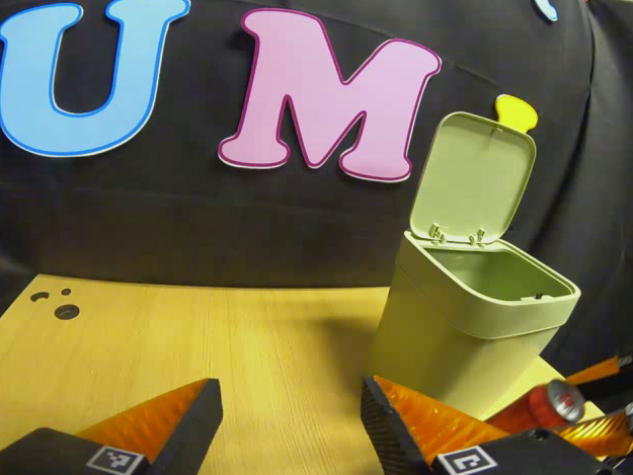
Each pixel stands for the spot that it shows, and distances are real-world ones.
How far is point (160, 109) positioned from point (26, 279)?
564 mm

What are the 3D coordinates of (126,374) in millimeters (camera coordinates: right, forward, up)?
(-294, 404, -246)

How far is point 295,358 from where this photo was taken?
0.53m

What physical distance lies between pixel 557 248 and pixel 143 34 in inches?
45.29

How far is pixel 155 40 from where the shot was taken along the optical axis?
36.0 cm

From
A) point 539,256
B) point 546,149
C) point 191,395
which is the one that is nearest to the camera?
point 191,395

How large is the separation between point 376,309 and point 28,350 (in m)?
0.72

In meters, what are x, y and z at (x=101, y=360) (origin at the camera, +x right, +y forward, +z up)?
(-0.348, 0.414, -0.231)

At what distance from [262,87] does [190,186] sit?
0.750 ft

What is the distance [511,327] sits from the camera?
0.29 m

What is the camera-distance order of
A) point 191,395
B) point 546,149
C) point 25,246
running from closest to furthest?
point 191,395 → point 25,246 → point 546,149

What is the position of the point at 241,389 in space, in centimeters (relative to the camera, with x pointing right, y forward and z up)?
(-11.0, 44.0, -26.6)

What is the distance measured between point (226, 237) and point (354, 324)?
33.1 centimetres

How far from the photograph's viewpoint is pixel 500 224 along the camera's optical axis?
474 mm

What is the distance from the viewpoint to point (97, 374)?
383mm

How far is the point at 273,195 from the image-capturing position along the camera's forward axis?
58.0 cm

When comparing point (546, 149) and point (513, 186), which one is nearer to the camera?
point (513, 186)

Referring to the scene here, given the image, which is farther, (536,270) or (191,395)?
(536,270)

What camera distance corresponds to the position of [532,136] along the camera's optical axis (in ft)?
2.11

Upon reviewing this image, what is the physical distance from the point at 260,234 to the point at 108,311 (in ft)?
1.17

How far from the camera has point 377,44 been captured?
0.47 m

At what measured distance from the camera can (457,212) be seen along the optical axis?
44.9 cm
